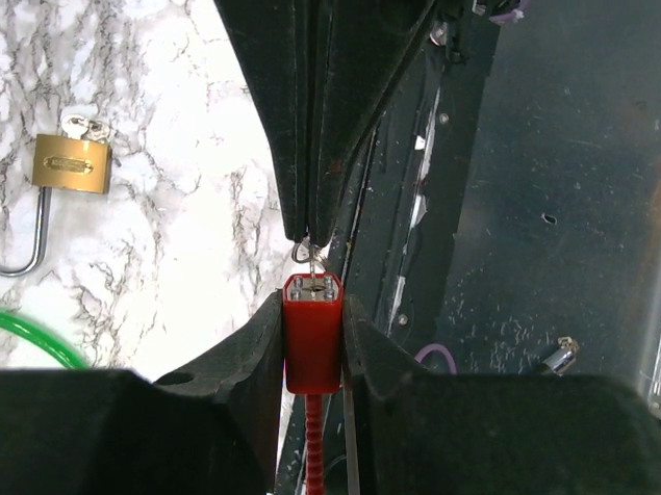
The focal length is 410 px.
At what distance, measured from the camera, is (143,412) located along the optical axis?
42 mm

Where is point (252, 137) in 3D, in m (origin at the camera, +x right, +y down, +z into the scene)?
(-0.079, -0.112, 0.417)

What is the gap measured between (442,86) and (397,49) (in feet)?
1.476

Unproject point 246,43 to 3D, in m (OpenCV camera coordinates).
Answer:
(-0.016, -0.039, 0.078)

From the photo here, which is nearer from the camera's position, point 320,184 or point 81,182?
point 320,184

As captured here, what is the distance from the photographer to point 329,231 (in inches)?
4.81

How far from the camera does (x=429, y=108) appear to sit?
47.5 centimetres

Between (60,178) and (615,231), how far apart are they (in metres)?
0.672

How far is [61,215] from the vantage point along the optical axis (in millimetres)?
368

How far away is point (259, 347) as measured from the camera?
9.5 centimetres

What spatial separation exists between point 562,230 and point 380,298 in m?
0.276

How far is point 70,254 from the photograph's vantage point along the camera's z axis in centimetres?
37.1

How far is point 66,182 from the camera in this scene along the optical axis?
1.163 ft

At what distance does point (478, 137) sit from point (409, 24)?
0.467 m

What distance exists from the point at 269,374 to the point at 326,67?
7.3 cm

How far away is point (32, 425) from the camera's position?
3.2cm

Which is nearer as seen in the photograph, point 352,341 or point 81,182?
point 352,341

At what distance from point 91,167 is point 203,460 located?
0.373 metres

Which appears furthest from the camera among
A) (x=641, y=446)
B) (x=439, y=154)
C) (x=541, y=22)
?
(x=541, y=22)

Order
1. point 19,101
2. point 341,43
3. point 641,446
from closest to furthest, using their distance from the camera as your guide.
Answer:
point 641,446, point 341,43, point 19,101

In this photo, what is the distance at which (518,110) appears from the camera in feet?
1.680

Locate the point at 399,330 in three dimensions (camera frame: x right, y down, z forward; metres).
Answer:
(0.079, 0.095, 0.467)

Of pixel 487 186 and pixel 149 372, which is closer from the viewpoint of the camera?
pixel 149 372
